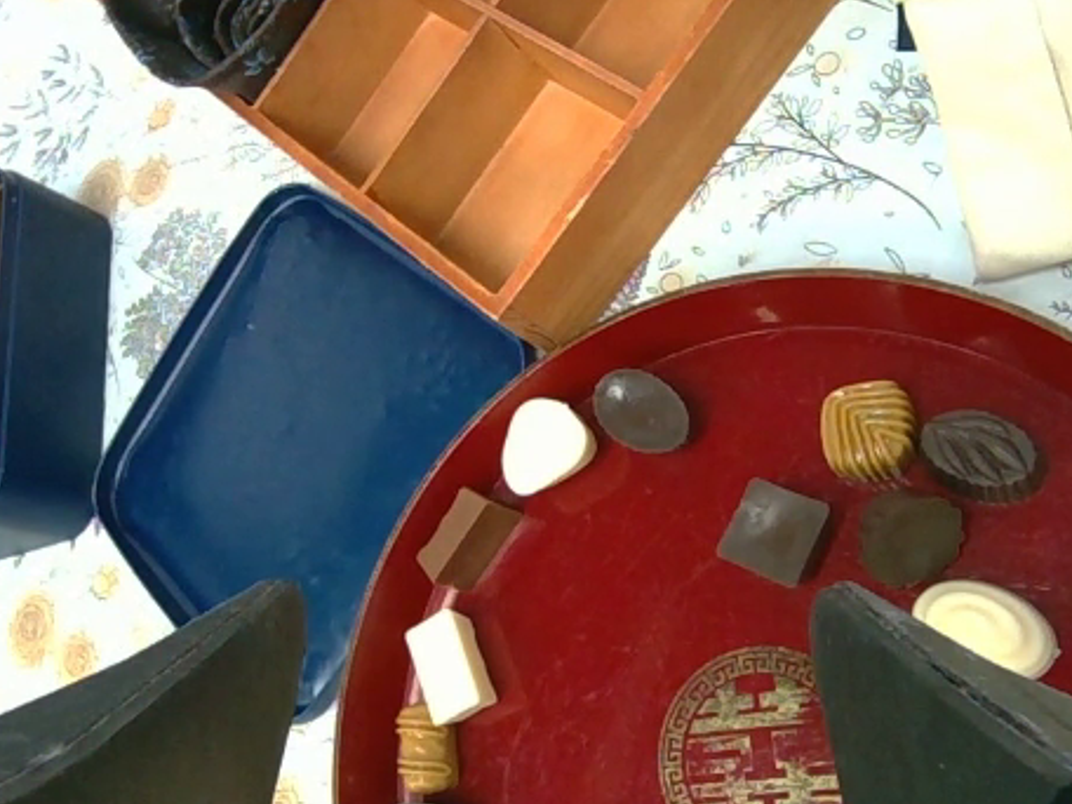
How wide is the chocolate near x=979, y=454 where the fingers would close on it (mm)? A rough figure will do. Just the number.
24

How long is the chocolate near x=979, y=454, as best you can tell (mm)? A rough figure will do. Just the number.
34

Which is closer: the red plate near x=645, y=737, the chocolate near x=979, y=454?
chocolate

